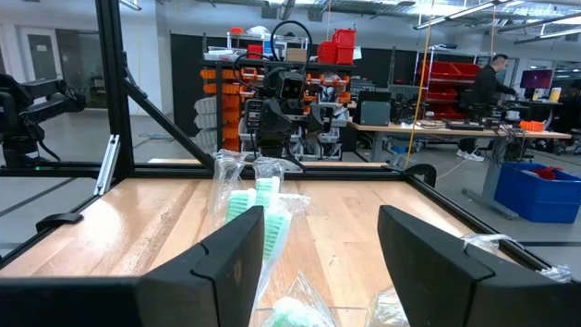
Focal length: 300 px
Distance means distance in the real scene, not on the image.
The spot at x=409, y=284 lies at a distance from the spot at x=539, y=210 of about 321 centimeters.
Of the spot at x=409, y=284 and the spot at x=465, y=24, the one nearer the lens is the spot at x=409, y=284.
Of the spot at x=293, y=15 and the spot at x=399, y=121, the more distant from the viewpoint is the spot at x=293, y=15.
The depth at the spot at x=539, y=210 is 249 centimeters.
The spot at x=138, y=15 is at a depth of 448 centimeters.
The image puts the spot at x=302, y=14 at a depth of 479 centimeters.
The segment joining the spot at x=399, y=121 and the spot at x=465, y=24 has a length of 362 centimeters.
